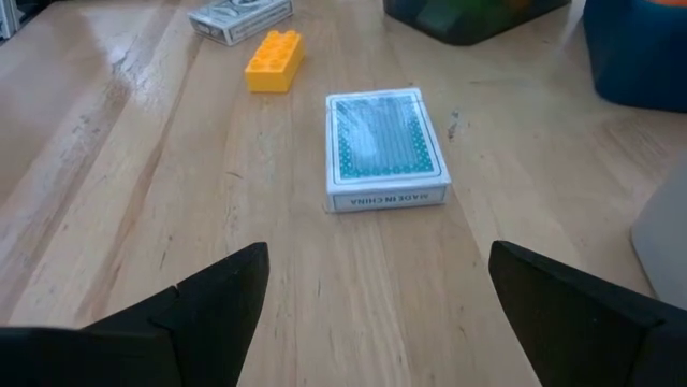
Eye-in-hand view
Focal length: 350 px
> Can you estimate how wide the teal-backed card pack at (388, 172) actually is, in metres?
0.065 m
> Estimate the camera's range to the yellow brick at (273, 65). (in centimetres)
26.9 cm
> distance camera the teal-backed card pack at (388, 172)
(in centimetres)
19.1 cm
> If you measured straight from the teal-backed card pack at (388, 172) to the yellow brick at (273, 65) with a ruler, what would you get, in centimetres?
14.2 cm
